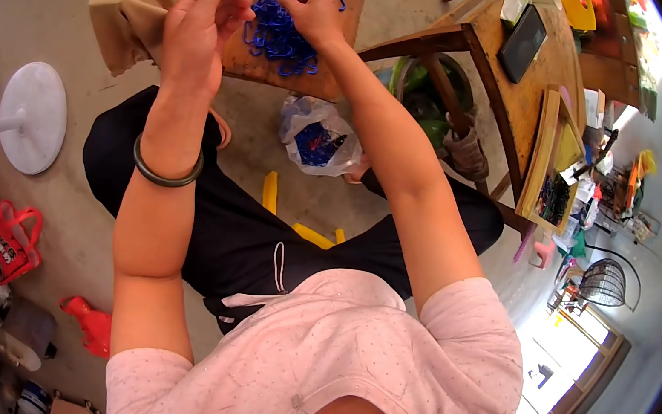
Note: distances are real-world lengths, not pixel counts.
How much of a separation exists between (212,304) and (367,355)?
281mm

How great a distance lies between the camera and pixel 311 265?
413 mm

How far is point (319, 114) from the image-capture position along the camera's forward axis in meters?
0.532

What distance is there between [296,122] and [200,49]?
0.407 meters

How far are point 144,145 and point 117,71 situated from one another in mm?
103

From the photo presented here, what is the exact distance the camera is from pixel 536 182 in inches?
16.65

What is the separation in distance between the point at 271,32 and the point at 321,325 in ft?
1.453

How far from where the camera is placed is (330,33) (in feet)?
0.922

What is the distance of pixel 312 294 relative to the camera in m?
0.369

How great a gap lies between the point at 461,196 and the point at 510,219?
157mm

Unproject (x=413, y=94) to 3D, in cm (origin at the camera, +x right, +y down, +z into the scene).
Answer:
(25.4, -33.1, 70.6)

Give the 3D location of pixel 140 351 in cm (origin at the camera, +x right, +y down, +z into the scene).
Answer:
(-16.3, 13.3, 16.0)

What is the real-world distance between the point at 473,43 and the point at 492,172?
3.347 ft

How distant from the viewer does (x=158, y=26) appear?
15.0 centimetres

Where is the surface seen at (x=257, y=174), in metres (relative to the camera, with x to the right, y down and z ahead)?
(-0.218, -0.095, 0.754)

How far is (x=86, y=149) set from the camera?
0.666ft

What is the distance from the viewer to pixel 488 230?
22.89 inches

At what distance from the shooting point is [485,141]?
42.92 inches
